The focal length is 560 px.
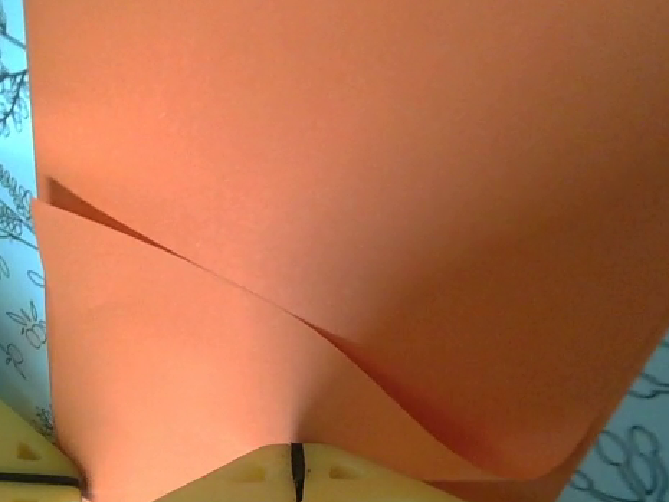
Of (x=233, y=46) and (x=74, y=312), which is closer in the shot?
(x=233, y=46)

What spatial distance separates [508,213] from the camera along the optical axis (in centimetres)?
6.4

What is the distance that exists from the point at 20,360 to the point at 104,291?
4.9 cm

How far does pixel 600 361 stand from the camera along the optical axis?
64 mm

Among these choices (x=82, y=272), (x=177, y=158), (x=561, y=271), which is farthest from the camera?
(x=82, y=272)

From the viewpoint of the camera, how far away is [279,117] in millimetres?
73

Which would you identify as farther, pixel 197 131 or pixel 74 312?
pixel 74 312

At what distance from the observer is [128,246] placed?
0.317 ft

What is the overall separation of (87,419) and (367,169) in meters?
0.096

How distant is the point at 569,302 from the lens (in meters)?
0.064

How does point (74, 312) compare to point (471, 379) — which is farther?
point (74, 312)

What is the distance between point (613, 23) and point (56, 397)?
0.132 metres

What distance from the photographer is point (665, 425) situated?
2.49 inches

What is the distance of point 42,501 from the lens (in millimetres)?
124

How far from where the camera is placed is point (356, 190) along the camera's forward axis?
72 mm

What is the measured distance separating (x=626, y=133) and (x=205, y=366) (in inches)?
2.88

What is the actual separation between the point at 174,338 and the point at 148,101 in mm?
42

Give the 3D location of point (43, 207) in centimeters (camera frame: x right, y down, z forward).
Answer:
(-5.7, -0.8, 10.5)

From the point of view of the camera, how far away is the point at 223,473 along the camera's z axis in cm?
7.7

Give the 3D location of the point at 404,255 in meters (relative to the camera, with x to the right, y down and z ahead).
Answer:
(0.009, 0.001, 0.072)

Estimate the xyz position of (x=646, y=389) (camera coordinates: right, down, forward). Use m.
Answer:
(0.034, 0.015, 0.063)

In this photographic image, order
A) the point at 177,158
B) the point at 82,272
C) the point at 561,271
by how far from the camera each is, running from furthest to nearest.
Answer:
the point at 82,272 > the point at 177,158 > the point at 561,271
